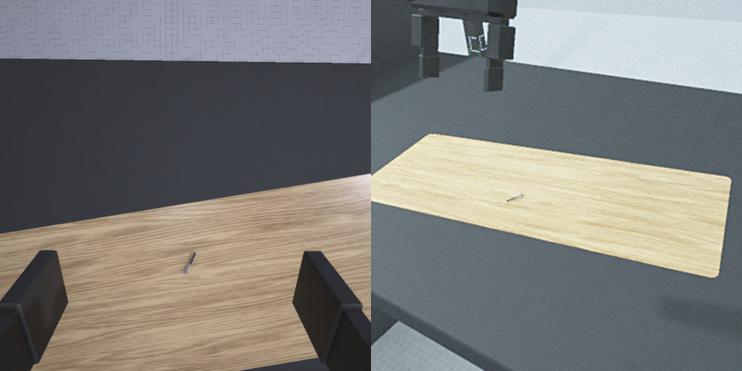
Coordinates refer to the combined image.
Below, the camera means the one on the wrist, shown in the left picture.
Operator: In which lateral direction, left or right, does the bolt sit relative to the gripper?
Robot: right
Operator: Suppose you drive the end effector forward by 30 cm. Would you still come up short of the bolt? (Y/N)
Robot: N
